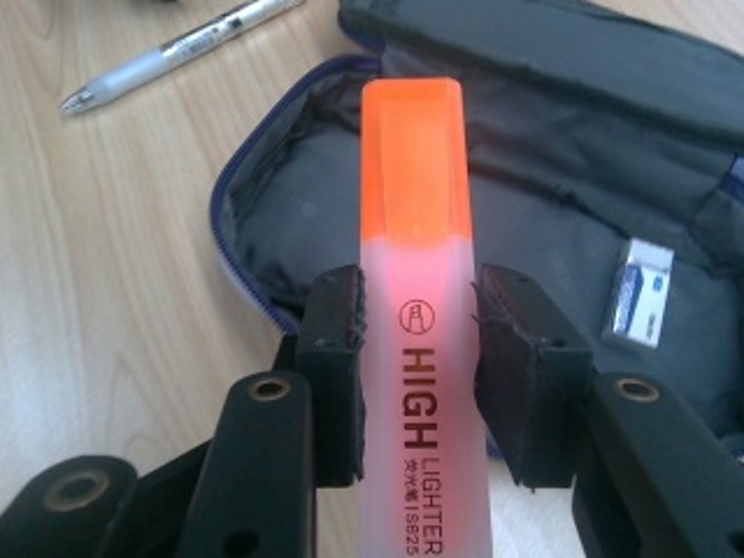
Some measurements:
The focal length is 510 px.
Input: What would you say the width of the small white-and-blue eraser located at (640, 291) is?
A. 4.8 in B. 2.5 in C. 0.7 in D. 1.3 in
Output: C
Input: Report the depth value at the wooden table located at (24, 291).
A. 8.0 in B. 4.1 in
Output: A
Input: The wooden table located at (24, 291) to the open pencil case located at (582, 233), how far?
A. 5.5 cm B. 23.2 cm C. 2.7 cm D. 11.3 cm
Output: B
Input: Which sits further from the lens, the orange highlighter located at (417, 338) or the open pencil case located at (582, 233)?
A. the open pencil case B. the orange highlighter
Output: A
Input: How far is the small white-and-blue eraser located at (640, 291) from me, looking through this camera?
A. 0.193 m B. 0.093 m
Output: A
